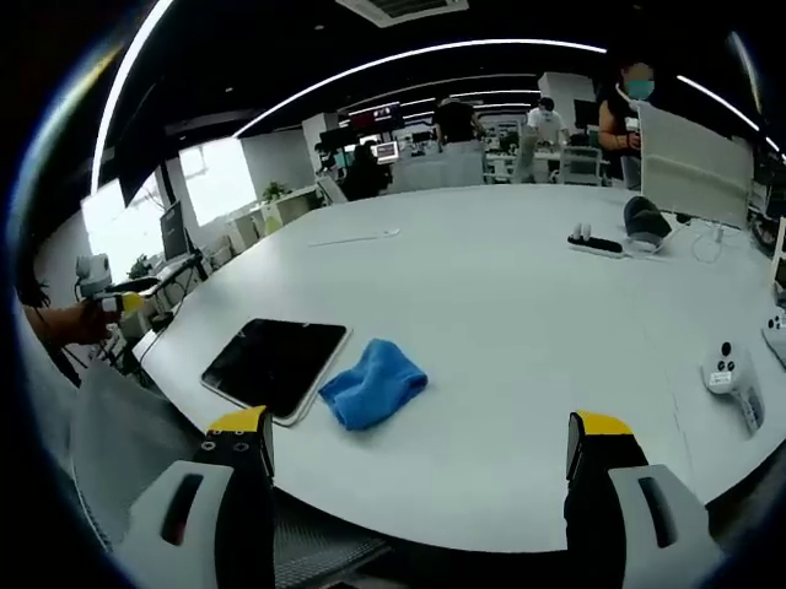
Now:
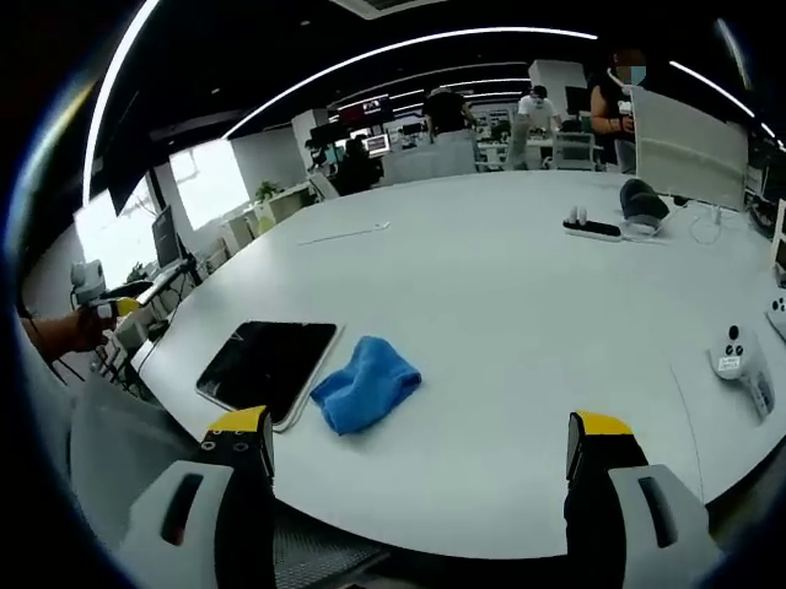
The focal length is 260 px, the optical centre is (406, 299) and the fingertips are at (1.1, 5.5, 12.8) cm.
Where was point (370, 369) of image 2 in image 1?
[379, 370]
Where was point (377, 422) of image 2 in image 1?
[383, 421]
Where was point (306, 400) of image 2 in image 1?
[314, 397]
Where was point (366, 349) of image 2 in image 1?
[375, 351]
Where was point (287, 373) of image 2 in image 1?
[293, 371]
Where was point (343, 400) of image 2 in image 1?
[352, 399]
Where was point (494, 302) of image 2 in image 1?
[499, 312]
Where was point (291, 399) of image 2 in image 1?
[299, 395]
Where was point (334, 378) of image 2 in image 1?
[342, 378]
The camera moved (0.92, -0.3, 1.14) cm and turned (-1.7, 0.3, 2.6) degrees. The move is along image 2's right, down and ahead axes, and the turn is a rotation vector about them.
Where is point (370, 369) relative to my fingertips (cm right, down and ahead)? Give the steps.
Same point in image 1: (379, 370)
Lens distortion: small
Corrected for the turn = (379, 370) rotated by (1.7, -0.3, -2.6) degrees = (381, 363)
Disparity in x = 381 - 370 = 11 px
Pixels from centre = 381 - 406 = -25 px
Depth = (focal length * move right - pixels from centre * move ahead) / disparity = (260 * 0.92 - (-25) * 1.14) / 11 = (239.2 - (-28.5)) / 11 = 267.7 / 11 = 24.3 cm
Right of the camera ≈ -3.5 cm
Down from the camera ≈ 6.8 cm
Offset = (right, down, depth) - fingertips = (-3.5, 6.8, 24.3) - (1.1, 5.5, 12.8) = (-4.6, 1.3, 11.5) cm
Between the fingers? no
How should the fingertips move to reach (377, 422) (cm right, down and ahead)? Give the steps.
Same point in image 1: (383, 421)
Lens distortion: too large to triangulate
Estimated depth ≈ 21.3 cm
Right of the camera ≈ -2.6 cm
Down from the camera ≈ 11.1 cm
Offset = (right, down, depth) - fingertips = (-2.6, 11.1, 21.3) - (1.1, 5.5, 12.8) = (-3.7, 5.6, 8.5) cm
Between the fingers? no
